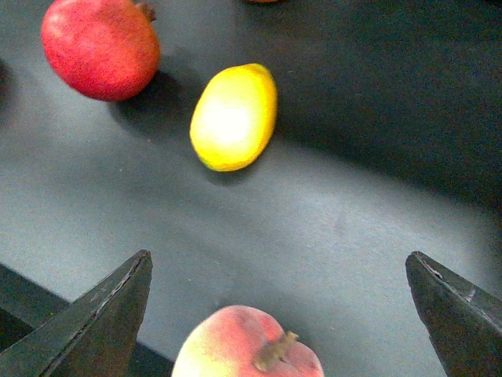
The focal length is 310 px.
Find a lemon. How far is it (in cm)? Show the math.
Position in the image: (233, 118)
Edges: (233, 67), (233, 170)
Size in the image = 170 - 67 = 103 px
True size ≈ 7.3 cm
Distance from the camera = focal length * true size / size in the image = 310 * 7.3 / 103 = 22.0 cm
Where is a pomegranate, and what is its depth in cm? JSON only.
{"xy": [98, 47], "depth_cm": 21.0}
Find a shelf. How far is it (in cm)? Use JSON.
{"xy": [377, 195], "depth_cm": 21.8}
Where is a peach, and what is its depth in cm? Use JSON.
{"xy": [246, 346], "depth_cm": 15.4}
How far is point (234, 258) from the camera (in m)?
0.219
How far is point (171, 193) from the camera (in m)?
0.242
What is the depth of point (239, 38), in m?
0.275
